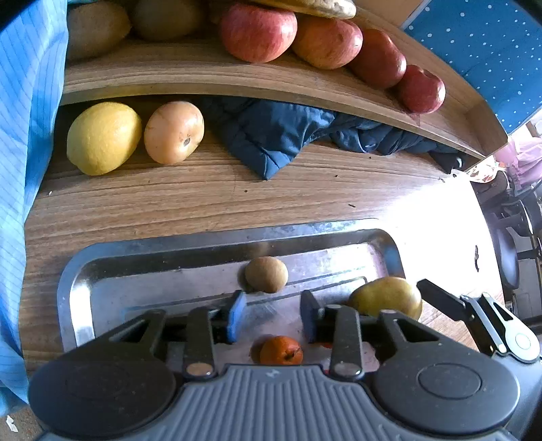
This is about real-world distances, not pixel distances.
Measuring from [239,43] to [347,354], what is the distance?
194 millimetres

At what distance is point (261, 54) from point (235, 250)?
14.8cm

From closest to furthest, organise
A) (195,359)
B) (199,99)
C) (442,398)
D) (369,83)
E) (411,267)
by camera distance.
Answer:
(442,398) < (195,359) < (199,99) < (369,83) < (411,267)

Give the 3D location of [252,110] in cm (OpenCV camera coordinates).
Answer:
(-1.6, -10.2, 18.7)

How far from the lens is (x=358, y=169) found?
10.56 inches

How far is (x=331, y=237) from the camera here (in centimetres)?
21.0

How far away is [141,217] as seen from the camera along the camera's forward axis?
16.9 cm

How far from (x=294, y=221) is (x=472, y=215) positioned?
0.385 m

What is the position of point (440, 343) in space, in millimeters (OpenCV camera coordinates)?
(55, 35, 63)

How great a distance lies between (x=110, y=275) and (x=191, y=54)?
17.4 cm

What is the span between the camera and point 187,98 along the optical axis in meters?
0.172

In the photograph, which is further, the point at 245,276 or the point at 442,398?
the point at 245,276

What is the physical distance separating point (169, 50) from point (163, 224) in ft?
0.455

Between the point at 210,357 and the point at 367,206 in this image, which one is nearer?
the point at 210,357

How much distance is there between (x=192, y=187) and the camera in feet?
0.626

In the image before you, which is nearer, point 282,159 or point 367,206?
point 282,159

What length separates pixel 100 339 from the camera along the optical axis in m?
0.064

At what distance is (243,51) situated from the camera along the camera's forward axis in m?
0.148

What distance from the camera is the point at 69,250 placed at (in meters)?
0.139

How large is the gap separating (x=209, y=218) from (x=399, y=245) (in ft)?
0.610

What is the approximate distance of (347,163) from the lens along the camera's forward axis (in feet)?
0.866

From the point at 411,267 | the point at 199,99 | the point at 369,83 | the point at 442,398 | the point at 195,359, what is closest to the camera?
the point at 442,398

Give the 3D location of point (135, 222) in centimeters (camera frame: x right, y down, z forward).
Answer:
(-10.1, -1.0, 16.6)
